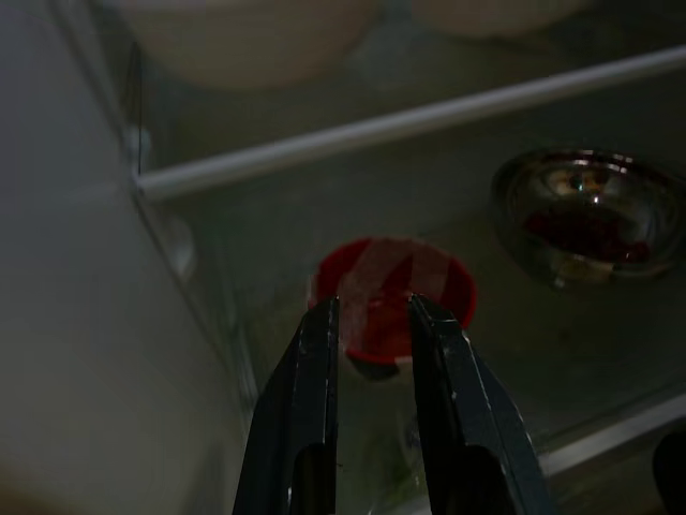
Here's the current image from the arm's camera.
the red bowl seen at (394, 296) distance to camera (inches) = 14.7
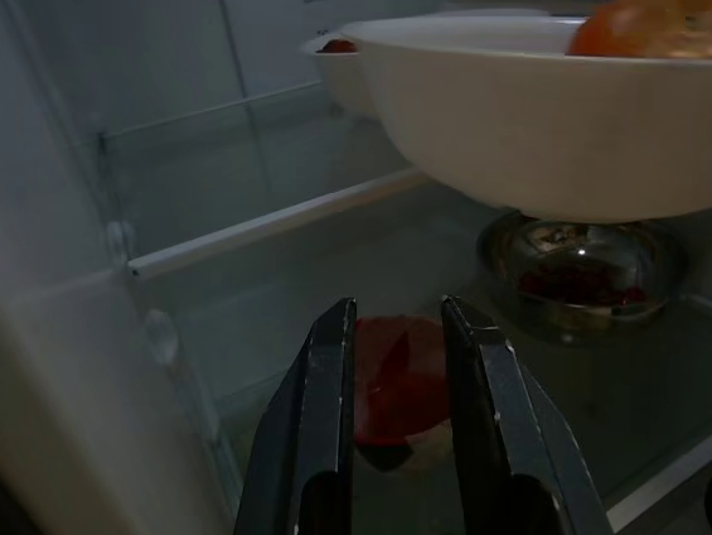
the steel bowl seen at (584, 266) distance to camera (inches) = 18.7
